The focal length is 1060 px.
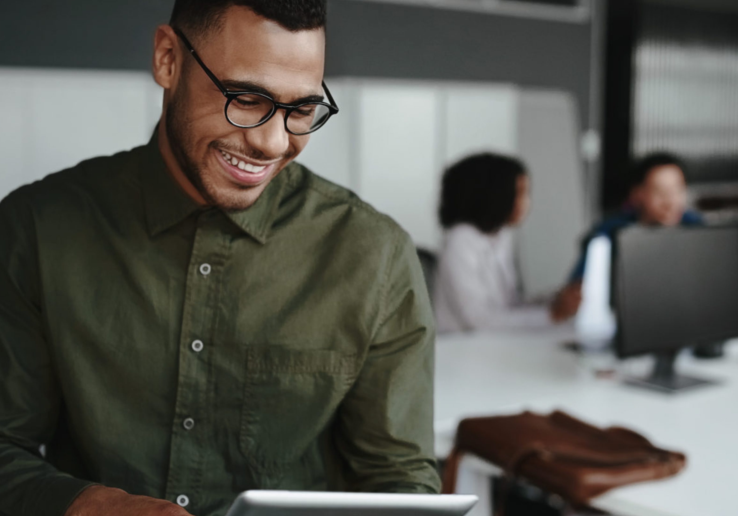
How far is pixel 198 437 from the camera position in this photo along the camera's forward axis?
1525 mm

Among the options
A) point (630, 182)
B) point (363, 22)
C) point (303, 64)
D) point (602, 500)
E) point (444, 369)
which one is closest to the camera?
point (303, 64)

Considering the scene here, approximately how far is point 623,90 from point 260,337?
353 inches

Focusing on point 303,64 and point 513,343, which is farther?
point 513,343

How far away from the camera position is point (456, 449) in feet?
7.96

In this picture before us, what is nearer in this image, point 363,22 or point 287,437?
point 287,437

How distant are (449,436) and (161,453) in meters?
1.17

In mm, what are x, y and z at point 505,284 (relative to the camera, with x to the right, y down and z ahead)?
(524, 103, 4042)

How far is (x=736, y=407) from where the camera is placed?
277 centimetres

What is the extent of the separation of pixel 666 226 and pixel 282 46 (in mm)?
1987

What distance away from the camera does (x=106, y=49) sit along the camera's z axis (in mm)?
5269

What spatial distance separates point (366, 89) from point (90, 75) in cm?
160

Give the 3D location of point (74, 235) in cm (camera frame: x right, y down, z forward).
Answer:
(-42, -3, 151)

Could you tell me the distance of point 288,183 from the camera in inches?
63.5

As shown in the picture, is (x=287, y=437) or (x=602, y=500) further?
(x=602, y=500)

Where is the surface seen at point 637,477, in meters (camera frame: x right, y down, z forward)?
(0.55, 0.45, 2.13)

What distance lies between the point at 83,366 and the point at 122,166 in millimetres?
302

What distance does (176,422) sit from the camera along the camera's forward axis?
151 cm

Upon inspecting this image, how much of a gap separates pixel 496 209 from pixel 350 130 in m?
1.83

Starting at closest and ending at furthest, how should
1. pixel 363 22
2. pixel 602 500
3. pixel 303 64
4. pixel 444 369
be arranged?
1. pixel 303 64
2. pixel 602 500
3. pixel 444 369
4. pixel 363 22

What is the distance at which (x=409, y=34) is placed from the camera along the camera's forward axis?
6.57 meters

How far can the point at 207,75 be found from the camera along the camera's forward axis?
1.36 metres

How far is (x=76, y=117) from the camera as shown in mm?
4330
